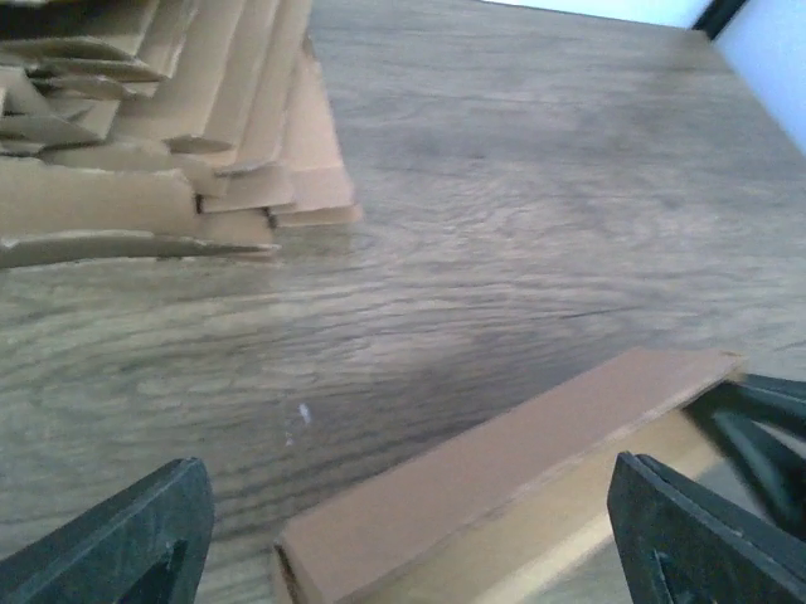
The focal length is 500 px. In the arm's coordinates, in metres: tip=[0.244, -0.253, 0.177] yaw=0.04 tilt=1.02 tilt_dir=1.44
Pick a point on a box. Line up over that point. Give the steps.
Box: at (480, 521)
Where the gripper would land: (356, 531)
Offset right in the picture ~ 0.035 m
Offset up in the picture ~ 0.003 m
Picture right, in the arm's axes = (cos(yaw), sin(yaw)) = (cos(0.04), sin(0.04)) = (0.999, 0.040)
Picture up, in the arm's axes = (-sin(yaw), cos(yaw)) = (-0.040, 0.999)
Move = offset right * picture right + offset up * picture up = 0.035 * (0.999, 0.040) + 0.003 * (-0.040, 0.999) = (0.035, 0.004) m
New position = tip + move = (0.244, -0.253) + (0.035, 0.004) = (0.279, -0.249) m
Distance to move = sqrt(0.035**2 + 0.004**2) = 0.035 m
Lined up before the move (within 0.02 m)? 0.035 >= 0.02, so no
